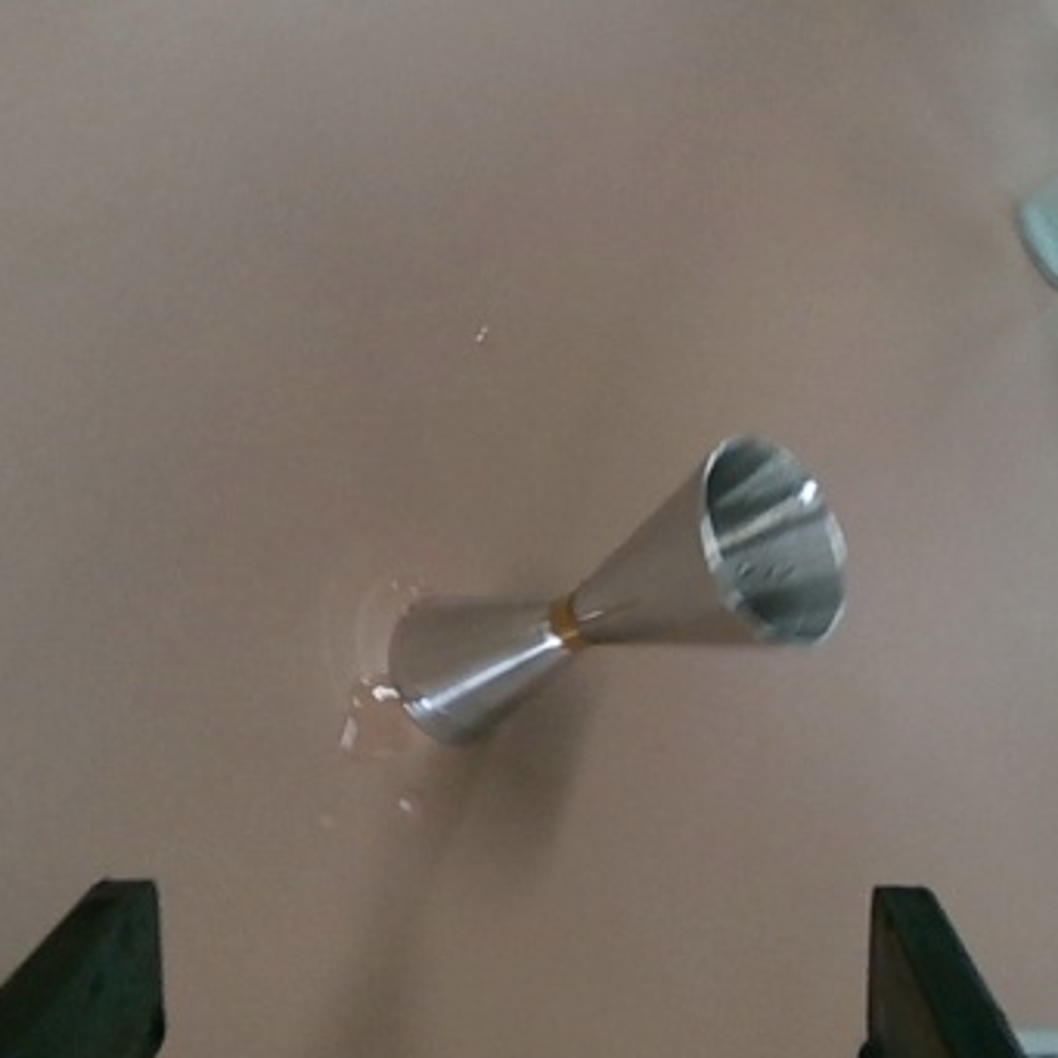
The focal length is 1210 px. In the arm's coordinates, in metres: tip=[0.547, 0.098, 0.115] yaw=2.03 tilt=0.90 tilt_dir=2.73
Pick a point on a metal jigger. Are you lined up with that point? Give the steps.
Metal jigger: pixel (743, 553)
Going straight down, the gripper lands at: (130, 949)
Error right in the picture ~ 0.090 m
Error up in the picture ~ 0.083 m
Picture right, in the arm's axes = (cos(yaw), sin(yaw)) = (cos(2.03), sin(2.03)) = (-0.443, 0.896)
Picture up, in the arm's axes = (-sin(yaw), cos(yaw)) = (-0.896, -0.443)
Move = error right * picture right + error up * picture up = 0.090 * (-0.443, 0.896) + 0.083 * (-0.896, -0.443) = (-0.114, 0.044) m
Goal = tip + move = (0.547, 0.098) + (-0.114, 0.044) = (0.433, 0.142) m
Length of the move = sqrt((-0.114)**2 + 0.044**2) = 0.122 m
Lined up (within 0.02 m)? 0.122 >= 0.02, so no
